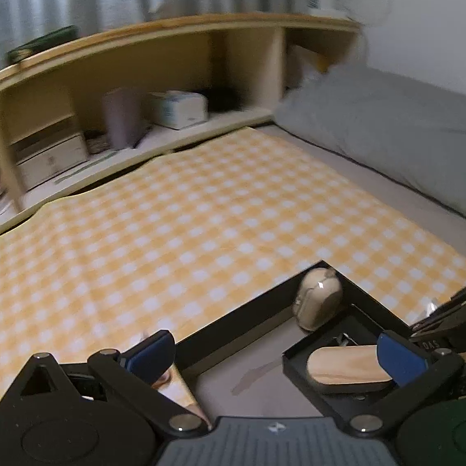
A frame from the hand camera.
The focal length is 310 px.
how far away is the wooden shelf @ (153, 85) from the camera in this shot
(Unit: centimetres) 72.8 centimetres
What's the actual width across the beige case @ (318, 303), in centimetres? 4.6 centimetres
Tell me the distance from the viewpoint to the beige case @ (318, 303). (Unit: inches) 12.3 inches
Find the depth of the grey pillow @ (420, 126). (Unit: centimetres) 57.2 centimetres
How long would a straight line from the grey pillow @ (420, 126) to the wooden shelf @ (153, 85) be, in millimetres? 719 millimetres
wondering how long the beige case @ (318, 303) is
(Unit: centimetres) 7.4 centimetres
